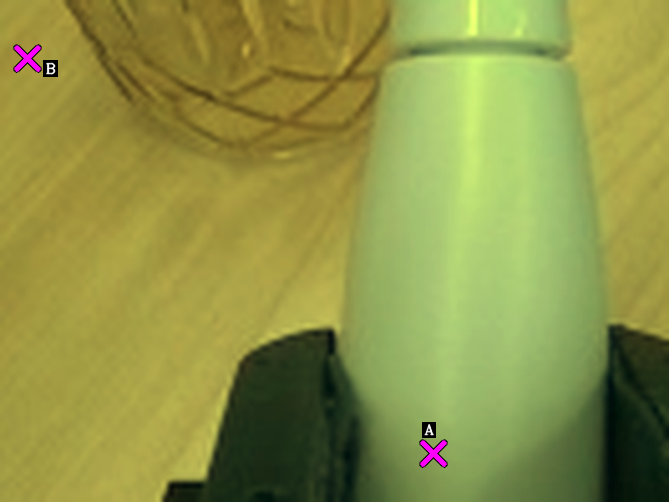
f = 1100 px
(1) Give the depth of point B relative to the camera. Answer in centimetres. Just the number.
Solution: 24
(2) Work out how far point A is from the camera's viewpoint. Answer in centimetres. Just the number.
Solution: 9
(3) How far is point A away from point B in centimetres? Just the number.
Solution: 17
